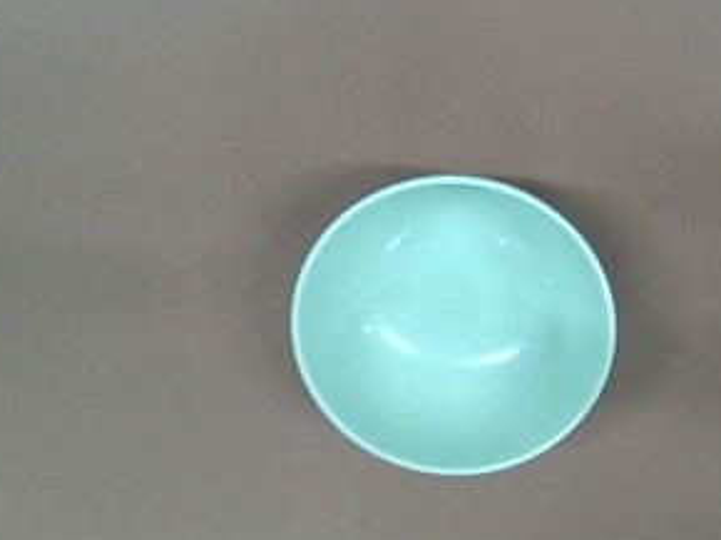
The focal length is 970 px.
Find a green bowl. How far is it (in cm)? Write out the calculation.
Pixel: (451, 324)
Edges: (292, 324), (615, 324)
Size in the image = 615 − 292 = 323 px
Actual size ≈ 14.0 cm
Depth = focal length × actual size ÷ size in the image = 970 × 14.0 ÷ 323 = 42.0 cm
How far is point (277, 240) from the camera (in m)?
0.449
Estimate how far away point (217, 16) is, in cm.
41.8
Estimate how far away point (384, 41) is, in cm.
41.8
